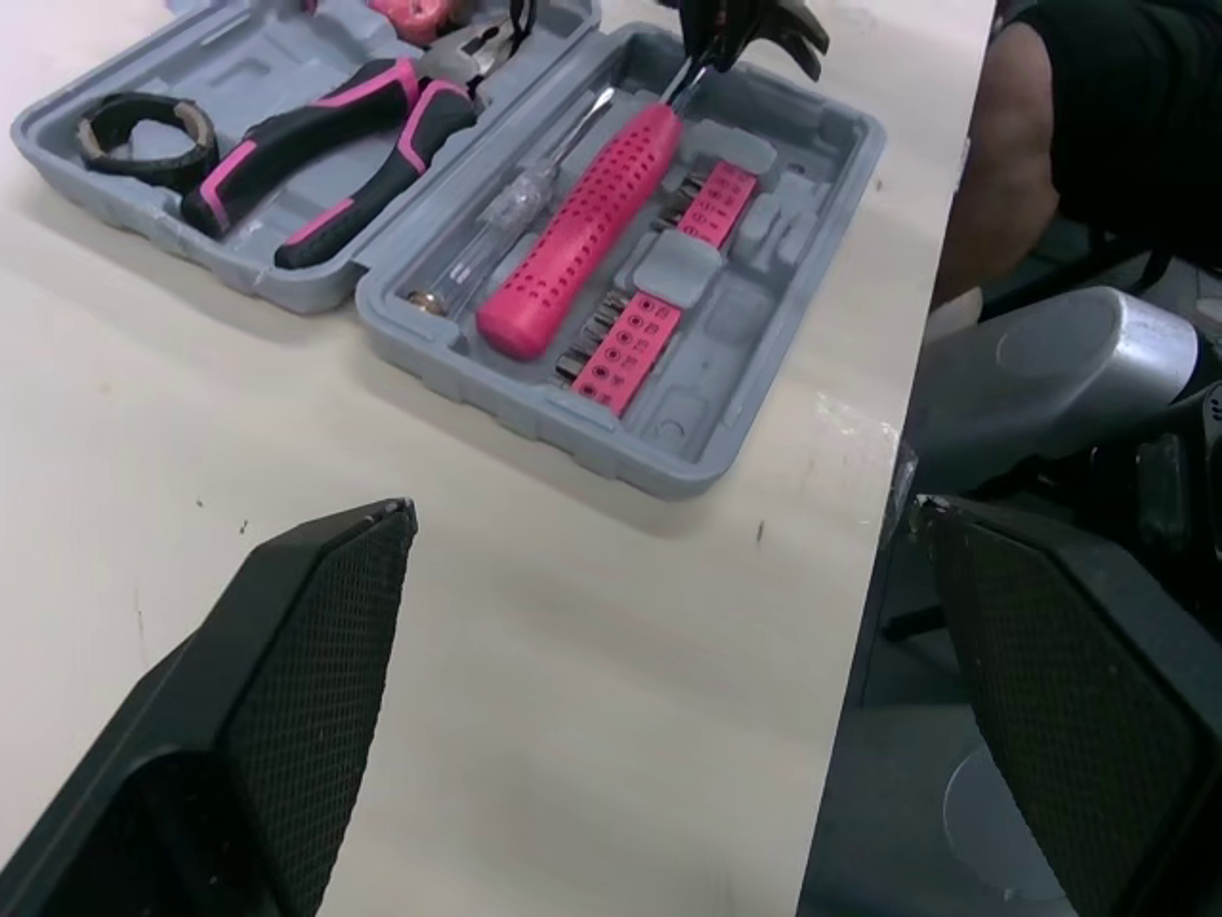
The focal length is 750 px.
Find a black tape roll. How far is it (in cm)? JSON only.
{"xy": [107, 125], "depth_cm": 24.5}
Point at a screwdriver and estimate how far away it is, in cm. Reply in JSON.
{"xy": [520, 319], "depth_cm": 21.7}
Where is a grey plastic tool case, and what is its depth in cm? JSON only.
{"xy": [252, 58], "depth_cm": 27.6}
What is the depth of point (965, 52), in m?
0.386
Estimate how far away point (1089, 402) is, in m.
0.352
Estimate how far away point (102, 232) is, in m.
0.241
